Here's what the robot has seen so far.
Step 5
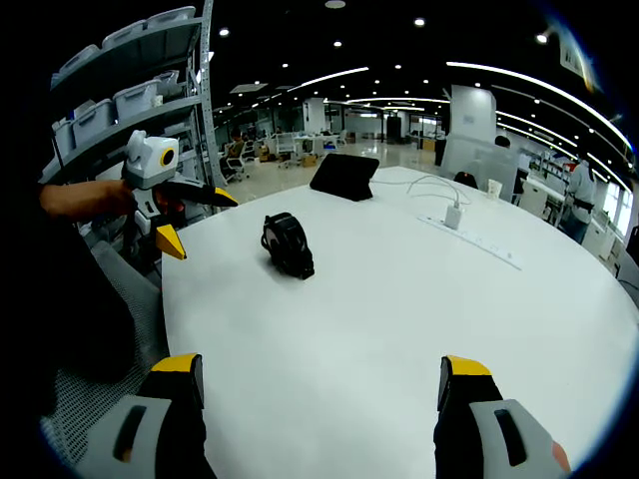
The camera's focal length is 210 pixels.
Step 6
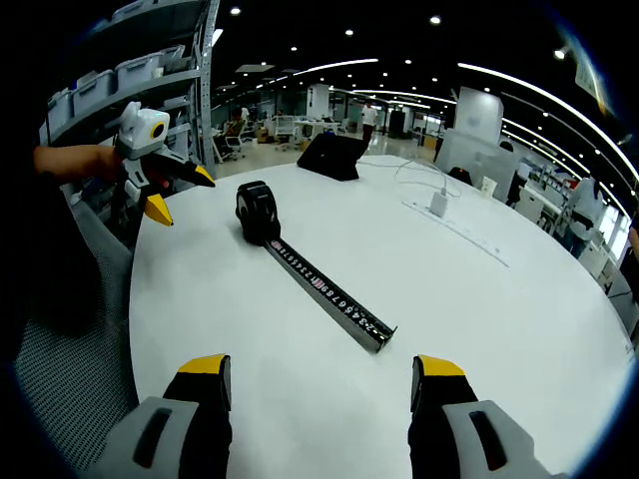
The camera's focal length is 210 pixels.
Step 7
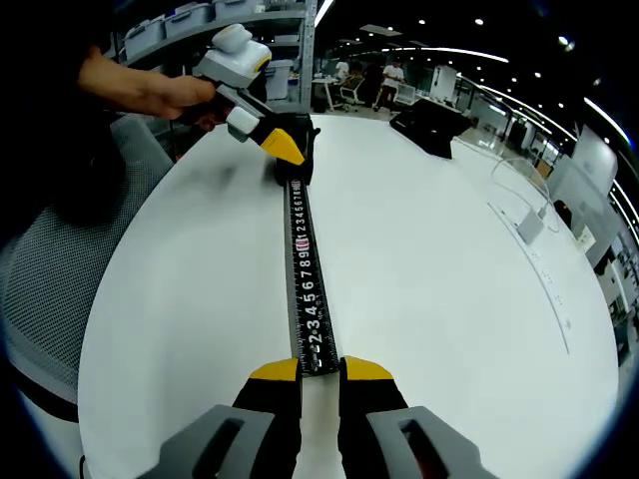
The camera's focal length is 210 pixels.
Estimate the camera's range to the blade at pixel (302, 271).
I'd say 0.16m.
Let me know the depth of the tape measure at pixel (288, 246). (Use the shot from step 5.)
Estimated at 0.31m.
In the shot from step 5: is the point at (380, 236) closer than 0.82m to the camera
yes
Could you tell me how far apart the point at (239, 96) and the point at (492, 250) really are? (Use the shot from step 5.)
6.63m or so.
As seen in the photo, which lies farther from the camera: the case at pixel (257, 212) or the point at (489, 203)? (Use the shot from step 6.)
That's the point at (489, 203).
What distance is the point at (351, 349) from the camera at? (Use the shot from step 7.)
0.14m.
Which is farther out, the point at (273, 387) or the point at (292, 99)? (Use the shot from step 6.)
The farther one is the point at (292, 99).
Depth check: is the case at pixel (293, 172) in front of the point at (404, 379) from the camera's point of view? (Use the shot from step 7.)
no
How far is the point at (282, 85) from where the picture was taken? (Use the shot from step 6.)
4.66m, roughly.
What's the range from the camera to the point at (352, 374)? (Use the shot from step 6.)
About 0.17m.
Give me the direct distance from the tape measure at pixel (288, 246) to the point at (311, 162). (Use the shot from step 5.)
It's about 4.25m.
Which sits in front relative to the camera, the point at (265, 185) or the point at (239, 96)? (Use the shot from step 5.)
The point at (265, 185) is in front.
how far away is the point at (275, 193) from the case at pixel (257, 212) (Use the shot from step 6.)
0.21m
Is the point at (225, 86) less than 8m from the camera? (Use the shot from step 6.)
yes
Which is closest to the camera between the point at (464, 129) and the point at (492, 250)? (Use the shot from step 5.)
Pretty sure it's the point at (492, 250).
